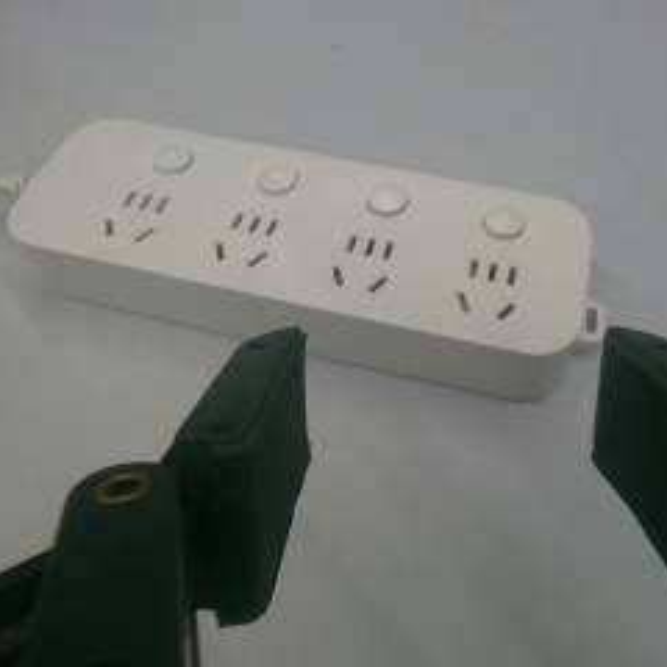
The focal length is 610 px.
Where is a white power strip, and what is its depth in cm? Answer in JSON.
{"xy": [220, 234], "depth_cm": 20.9}
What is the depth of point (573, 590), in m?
0.178
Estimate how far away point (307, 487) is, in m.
0.194
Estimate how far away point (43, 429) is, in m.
0.204
